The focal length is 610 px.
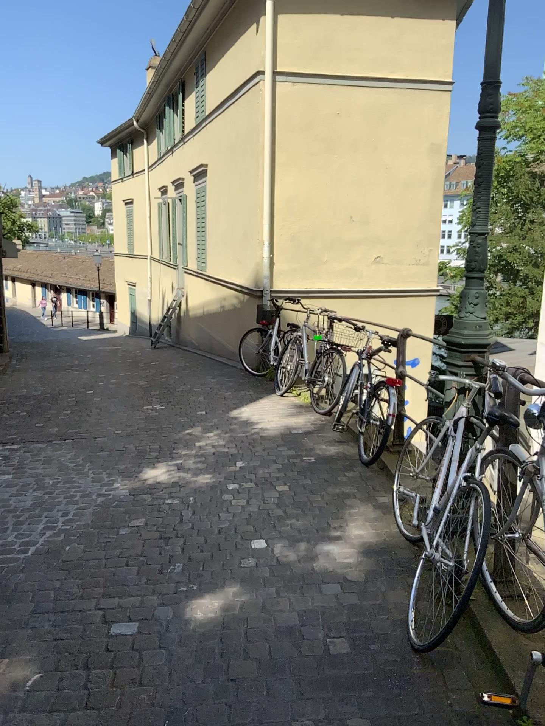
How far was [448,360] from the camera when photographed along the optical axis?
125 inches

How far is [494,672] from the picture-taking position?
2.14 meters

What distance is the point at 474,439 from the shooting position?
8.96ft

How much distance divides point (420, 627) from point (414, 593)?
0.14 metres

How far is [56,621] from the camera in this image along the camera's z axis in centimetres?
252

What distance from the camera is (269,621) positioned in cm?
248

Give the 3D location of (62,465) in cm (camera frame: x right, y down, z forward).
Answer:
(-162, 80, 467)

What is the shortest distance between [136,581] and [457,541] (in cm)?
147

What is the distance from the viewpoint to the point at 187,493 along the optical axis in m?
3.99

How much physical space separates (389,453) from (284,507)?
136 centimetres

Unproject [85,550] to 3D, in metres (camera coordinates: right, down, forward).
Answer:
(-0.98, 0.99, 3.18)

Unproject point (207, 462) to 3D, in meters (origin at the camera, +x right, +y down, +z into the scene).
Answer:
(-0.51, 0.78, 4.69)

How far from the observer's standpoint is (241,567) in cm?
295

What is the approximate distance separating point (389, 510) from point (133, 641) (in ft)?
5.97

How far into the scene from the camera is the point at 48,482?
14.1ft

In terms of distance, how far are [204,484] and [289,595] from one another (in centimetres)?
159

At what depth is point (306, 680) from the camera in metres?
2.12
